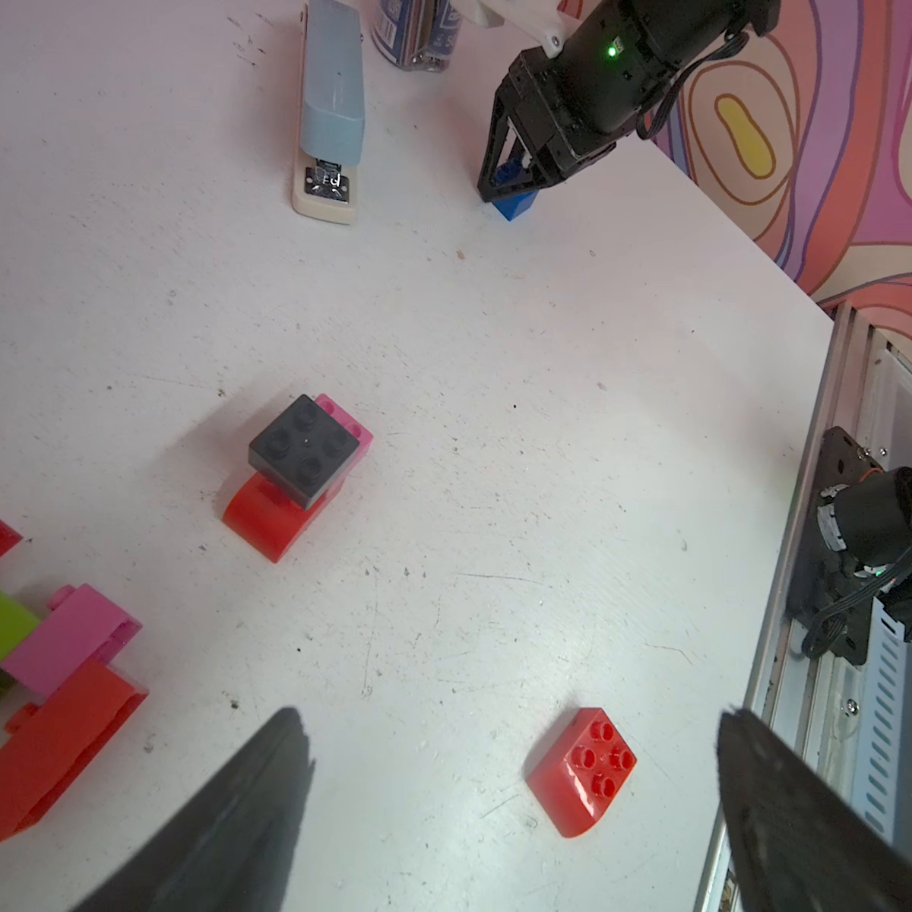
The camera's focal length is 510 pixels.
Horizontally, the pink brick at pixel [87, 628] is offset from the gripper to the left.
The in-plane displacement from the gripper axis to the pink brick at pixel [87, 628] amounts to 14.8 centimeters to the left and 4.6 centimeters down.
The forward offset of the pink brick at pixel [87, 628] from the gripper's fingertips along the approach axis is 7.2 centimeters.
